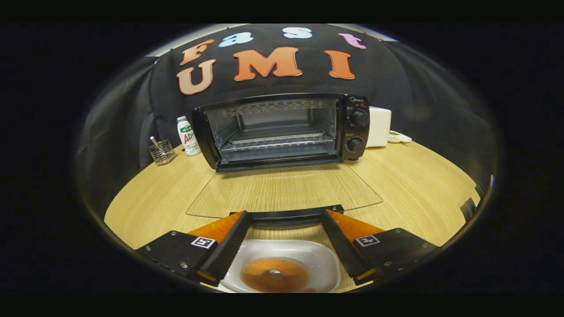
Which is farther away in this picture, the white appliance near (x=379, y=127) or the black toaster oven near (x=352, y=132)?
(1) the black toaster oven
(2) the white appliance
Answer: 2
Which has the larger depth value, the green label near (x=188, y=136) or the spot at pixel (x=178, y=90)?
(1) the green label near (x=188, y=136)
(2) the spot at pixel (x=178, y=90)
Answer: 2
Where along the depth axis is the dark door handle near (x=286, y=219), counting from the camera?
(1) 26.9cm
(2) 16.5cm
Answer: 2
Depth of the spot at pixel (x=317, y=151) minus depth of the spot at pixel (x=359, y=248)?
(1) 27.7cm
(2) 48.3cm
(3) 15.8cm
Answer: 1
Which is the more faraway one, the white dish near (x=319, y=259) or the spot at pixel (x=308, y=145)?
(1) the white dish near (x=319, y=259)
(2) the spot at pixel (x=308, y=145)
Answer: 2
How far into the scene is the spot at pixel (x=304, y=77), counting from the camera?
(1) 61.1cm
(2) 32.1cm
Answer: 1
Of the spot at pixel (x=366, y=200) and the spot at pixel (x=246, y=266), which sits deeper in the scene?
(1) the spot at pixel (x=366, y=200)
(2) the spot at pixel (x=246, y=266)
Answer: 1
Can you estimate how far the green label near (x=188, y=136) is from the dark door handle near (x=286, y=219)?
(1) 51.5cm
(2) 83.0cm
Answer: 1
